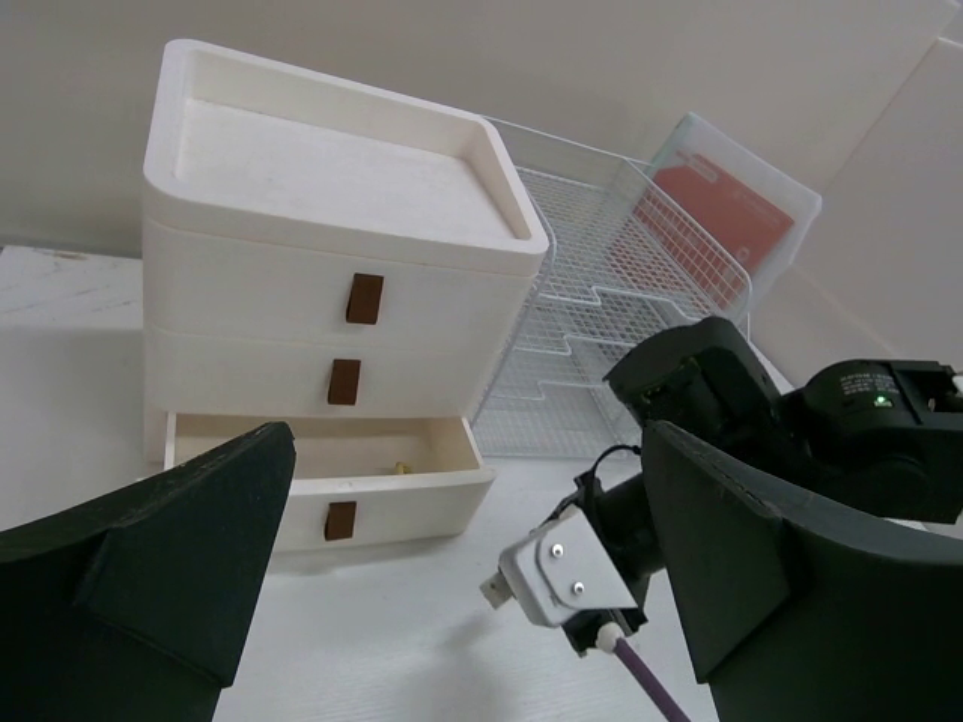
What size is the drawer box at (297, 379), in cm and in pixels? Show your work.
Real size ≈ 25.6 cm
Endpoints: (144, 366), (478, 395)
Size in the image = √((478 - 144)² + (395 - 366)²) = 335 px
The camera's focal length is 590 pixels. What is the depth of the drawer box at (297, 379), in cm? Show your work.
Depth = focal length · real size / size in the image = 590 · 25.6 / 335 = 45.1 cm
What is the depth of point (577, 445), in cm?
68.6
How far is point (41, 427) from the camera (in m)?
0.471
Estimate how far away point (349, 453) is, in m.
0.534
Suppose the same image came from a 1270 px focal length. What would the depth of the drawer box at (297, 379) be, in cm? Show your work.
Depth = focal length · real size / size in the image = 1270 · 25.6 / 335 = 97.1 cm
